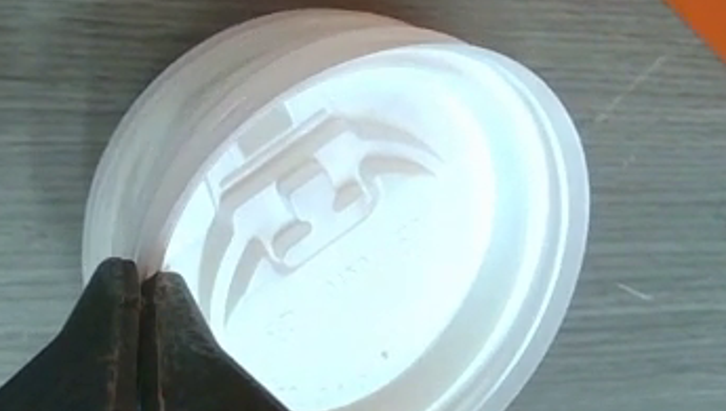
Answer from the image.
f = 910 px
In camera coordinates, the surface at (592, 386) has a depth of 26.8 cm.
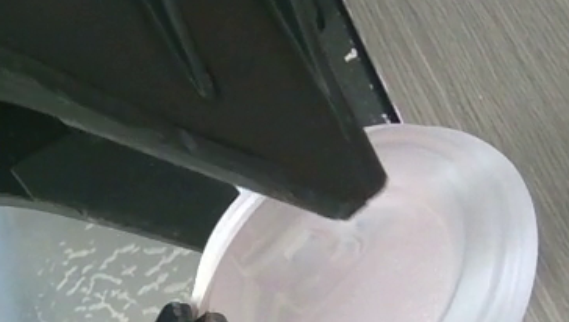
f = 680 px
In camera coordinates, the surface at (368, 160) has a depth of 12.7 cm.
